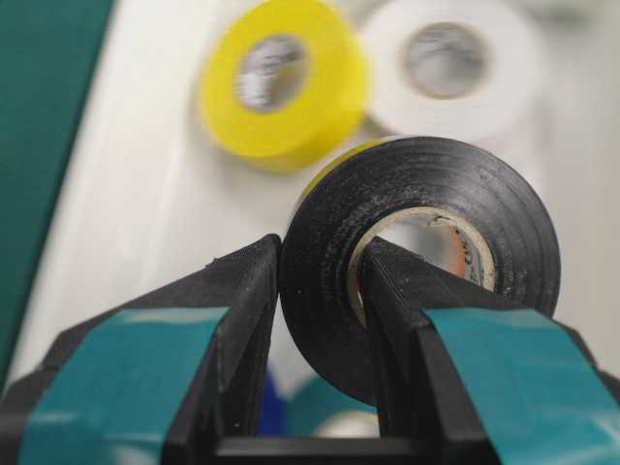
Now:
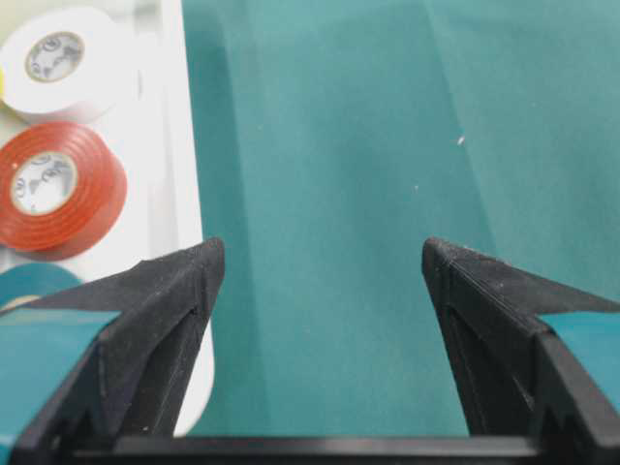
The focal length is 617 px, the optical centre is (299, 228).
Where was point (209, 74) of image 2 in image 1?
out of view
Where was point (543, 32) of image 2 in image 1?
out of view
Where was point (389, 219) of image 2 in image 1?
out of view
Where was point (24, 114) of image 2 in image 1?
[392, 134]
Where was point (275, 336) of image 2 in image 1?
out of view
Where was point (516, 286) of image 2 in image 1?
on the gripper
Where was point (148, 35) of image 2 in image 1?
[573, 57]
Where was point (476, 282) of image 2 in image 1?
on the gripper
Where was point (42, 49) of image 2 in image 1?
[428, 39]
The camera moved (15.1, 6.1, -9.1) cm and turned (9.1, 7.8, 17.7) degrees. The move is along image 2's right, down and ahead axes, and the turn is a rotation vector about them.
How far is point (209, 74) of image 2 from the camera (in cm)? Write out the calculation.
Match in image 1: out of view, so can't triangulate
Estimated depth ≈ 35.9 cm
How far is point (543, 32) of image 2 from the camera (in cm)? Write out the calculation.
Match in image 1: out of view, so can't triangulate
Estimated depth ≈ 33.4 cm
